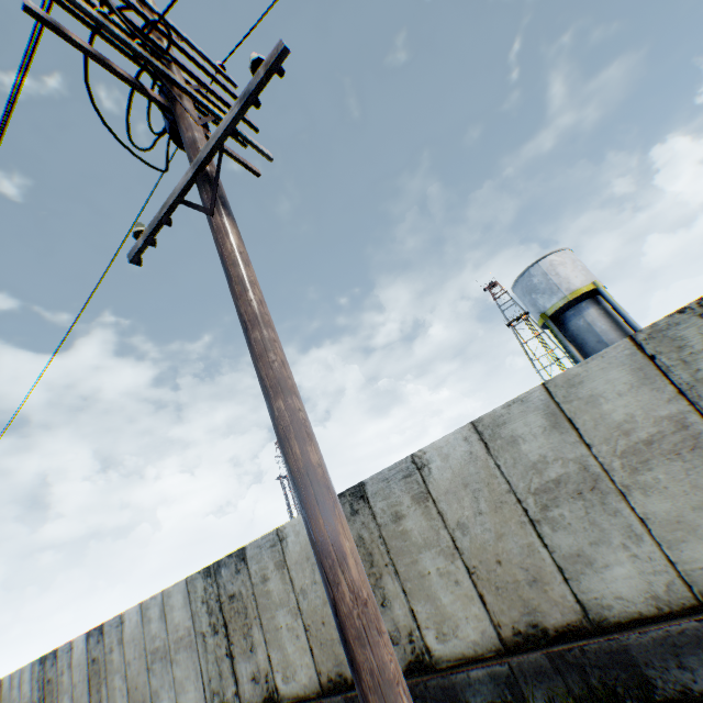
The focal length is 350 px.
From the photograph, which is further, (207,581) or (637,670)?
(207,581)

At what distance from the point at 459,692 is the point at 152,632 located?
28.7ft

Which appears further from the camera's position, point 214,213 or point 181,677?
point 181,677

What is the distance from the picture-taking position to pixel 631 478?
4453 mm

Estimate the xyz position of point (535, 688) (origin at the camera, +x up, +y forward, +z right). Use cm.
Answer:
(-444, 463, 242)

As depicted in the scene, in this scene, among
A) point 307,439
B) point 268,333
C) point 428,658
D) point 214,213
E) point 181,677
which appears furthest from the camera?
point 181,677

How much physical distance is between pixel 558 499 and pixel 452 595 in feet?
7.37

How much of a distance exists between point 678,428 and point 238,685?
9.53 metres

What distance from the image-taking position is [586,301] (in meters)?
20.5

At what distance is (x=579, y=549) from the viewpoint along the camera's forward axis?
182 inches

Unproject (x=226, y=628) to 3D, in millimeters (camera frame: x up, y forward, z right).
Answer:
(-6331, 8023, -2846)

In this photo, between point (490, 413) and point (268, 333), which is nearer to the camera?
point (268, 333)

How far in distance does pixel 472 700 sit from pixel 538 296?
21.1 meters

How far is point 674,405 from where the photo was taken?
4.33 m

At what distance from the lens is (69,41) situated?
2.98m

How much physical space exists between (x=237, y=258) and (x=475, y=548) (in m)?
5.35

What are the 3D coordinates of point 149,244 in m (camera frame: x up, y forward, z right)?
(0.99, 3.25, -1.86)

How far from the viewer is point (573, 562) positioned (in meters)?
4.64

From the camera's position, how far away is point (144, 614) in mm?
9930

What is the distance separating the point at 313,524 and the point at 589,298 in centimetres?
2379

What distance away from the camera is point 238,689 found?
24.7 feet

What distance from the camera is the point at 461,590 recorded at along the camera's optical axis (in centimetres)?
536

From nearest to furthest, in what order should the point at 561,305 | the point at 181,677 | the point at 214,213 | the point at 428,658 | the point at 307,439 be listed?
the point at 307,439 → the point at 214,213 → the point at 428,658 → the point at 181,677 → the point at 561,305
